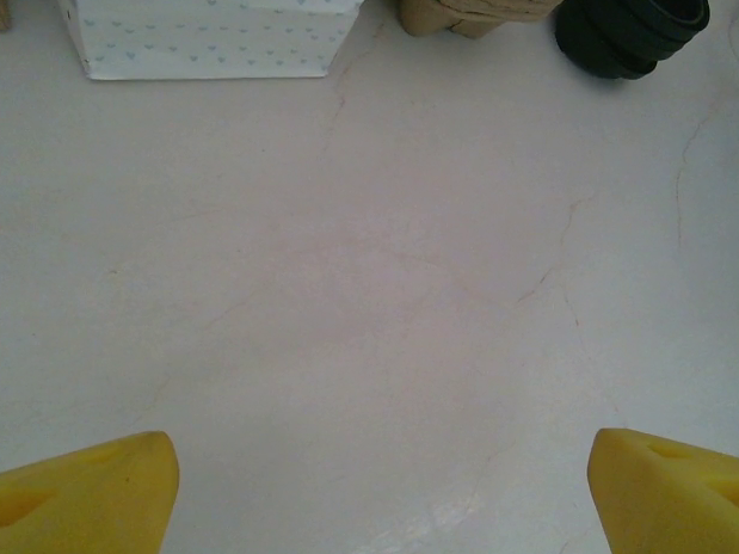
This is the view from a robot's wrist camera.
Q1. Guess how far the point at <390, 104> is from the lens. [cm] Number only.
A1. 26.6

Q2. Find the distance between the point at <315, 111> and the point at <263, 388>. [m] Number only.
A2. 0.143

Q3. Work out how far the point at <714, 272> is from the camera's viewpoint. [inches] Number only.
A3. 13.7

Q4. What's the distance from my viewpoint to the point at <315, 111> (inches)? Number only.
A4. 9.7

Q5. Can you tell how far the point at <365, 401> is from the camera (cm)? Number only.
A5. 22.2

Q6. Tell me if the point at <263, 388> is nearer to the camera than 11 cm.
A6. no

